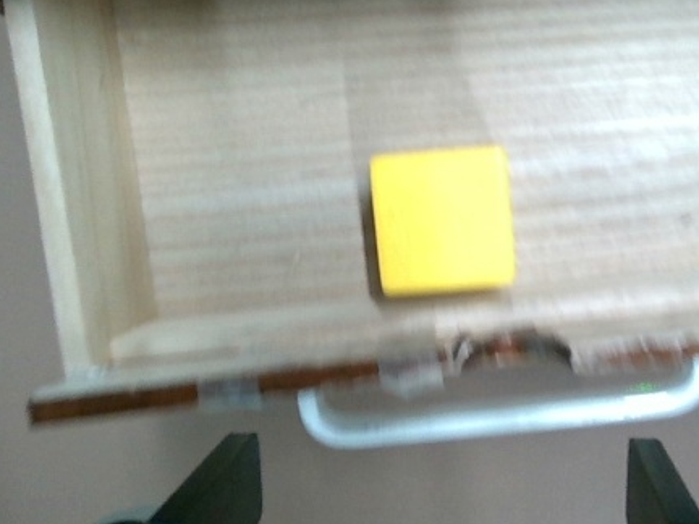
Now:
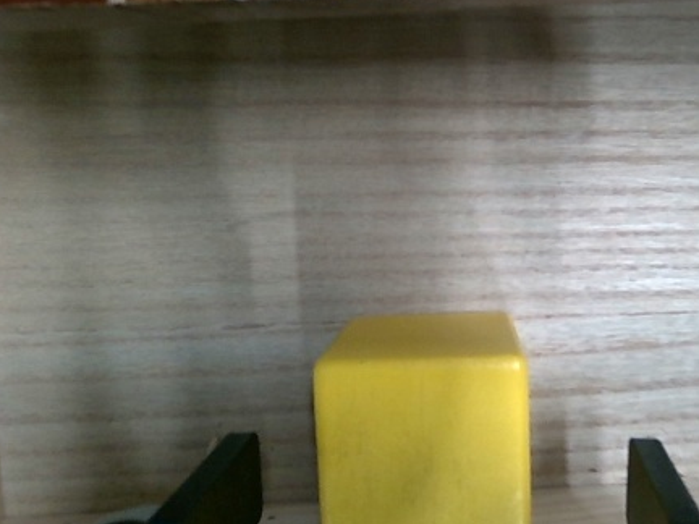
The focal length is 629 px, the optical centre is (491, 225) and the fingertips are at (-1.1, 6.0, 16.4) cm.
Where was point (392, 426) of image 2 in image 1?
[422, 193]
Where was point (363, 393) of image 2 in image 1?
[401, 177]
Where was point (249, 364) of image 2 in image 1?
[318, 200]
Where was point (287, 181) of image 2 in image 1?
[339, 69]
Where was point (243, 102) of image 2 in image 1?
[306, 16]
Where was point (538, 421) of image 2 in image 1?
[522, 228]
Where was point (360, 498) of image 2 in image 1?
[403, 244]
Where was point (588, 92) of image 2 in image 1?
out of view
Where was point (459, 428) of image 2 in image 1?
[464, 196]
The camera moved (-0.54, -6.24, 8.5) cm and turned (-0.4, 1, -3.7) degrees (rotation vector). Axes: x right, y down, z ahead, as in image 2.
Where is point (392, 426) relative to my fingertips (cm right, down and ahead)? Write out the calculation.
Same point in image 1: (422, 193)
Lens distortion: small
With the camera's turn undone = (422, 193) rotated by (0.4, -1, 3.7) degrees = (413, 184)
Shift in y = 184 - 426 = -242 px
Pixels from centre = 184 - 225 = -41 px
Depth = (focal length × move down - pixels from centre × move ahead) / shift = (629 × (-6.24) - (-41) × 8.5) / (-242) = (-3924.96 - (-348.5)) / (-242) = -3576.46 / (-242) = 14.8 cm
Right of the camera = (x - centre x) × depth / focal length = (392 - 491) × 14.8 / 629 = -2.3 cm
Down from the camera = (y - centre y) × depth / focal length = (426 - 225) × 14.8 / 629 = 4.7 cm
From the fingertips = (right, down, depth) - fingertips = (-2.3, 4.7, 14.8) - (-1.1, 6.0, 16.4) = (-1.2, -1.3, -1.6) cm
Would the fingertips close on that exact spot? maybe
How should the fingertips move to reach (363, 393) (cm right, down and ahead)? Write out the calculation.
Same point in image 1: (401, 177)
Lens distortion: small
With the camera's turn undone = (401, 177) rotated by (0.4, -1, 3.7) degrees = (393, 166)
Shift in y = 166 - 393 = -227 px
Pixels from centre = 166 - 225 = -59 px
Depth = (focal length × move down - pixels from centre × move ahead) / shift = (629 × (-6.24) - (-59) × 8.5) / (-227) = (-3924.96 - (-501.5)) / (-227) = -3423.46 / (-227) = 15.1 cm
Right of the camera = (x - centre x) × depth / focal length = (363 - 491) × 15.1 / 629 = -3.1 cm
Down from the camera = (y - centre y) × depth / focal length = (393 - 225) × 15.1 / 629 = 4.0 cm
From the fingertips = (right, down, depth) - fingertips = (-3.1, 4.0, 15.1) - (-1.1, 6.0, 16.4) = (-2.0, -2.0, -1.3) cm
Would the fingertips close on that exact spot? no
